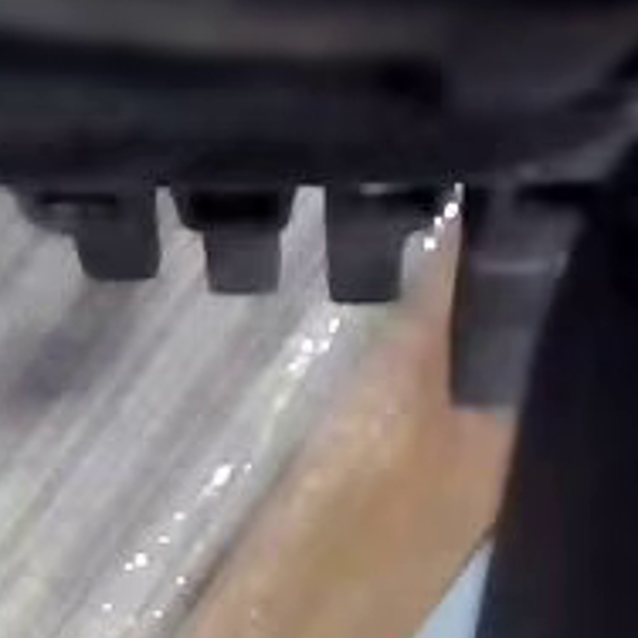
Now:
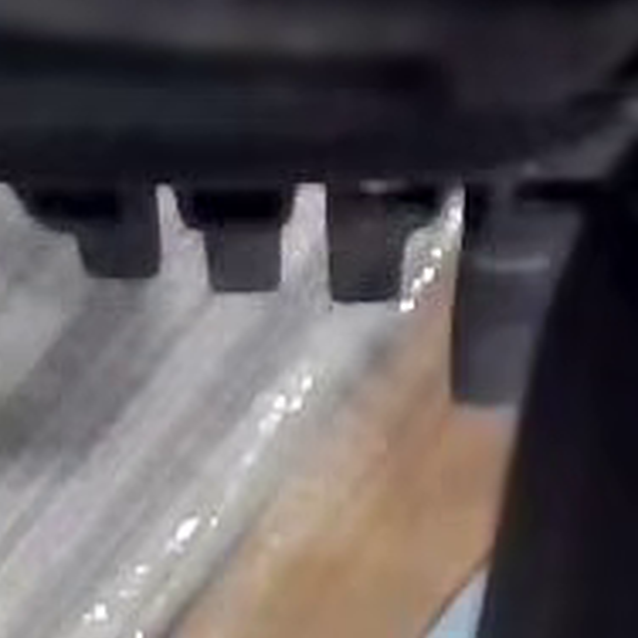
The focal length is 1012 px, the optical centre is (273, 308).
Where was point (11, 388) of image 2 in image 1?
[39, 342]
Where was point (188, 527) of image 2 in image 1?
[222, 473]
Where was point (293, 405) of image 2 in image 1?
[321, 348]
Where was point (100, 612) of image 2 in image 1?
[140, 560]
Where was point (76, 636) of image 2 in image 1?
[118, 584]
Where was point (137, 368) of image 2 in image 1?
[161, 319]
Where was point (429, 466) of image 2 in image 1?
hidden
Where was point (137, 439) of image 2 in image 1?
[167, 387]
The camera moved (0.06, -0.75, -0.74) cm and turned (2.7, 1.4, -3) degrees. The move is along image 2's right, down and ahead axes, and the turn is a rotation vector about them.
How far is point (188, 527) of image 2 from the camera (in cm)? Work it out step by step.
In image 1: (222, 473)
Lens distortion: small
Corrected for the turn = (222, 473) rotated by (-2.7, -1.4, 3) degrees = (187, 519)
Disparity in y = 519 - 527 = -8 px, too small to triangulate
Estimated depth: about 74.8 cm
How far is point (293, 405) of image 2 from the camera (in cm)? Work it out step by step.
In image 1: (321, 348)
Lens distortion: small
Corrected for the turn = (321, 348) rotated by (-2.7, -1.4, 3) degrees = (293, 398)
Disparity in y = 398 - 405 = -7 px, too small to triangulate
Estimated depth: about 75.0 cm
